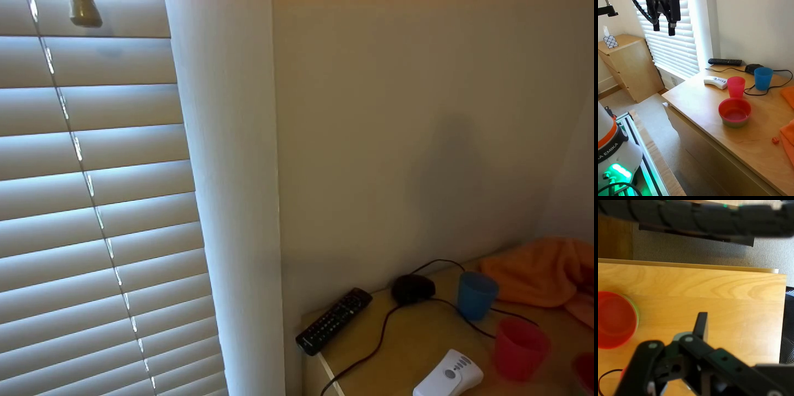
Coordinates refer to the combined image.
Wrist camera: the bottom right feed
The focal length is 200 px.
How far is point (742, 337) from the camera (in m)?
0.487
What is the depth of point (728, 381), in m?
0.080
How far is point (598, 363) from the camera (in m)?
0.464
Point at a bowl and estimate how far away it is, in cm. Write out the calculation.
Position in the image: (606, 320)
Edges: (605, 291), (605, 349)
Apparent size = 349 - 291 = 58 px
Actual size ≈ 11.9 cm
Depth = focal length · actual size / apparent size = 200 · 11.9 / 58 = 41.0 cm
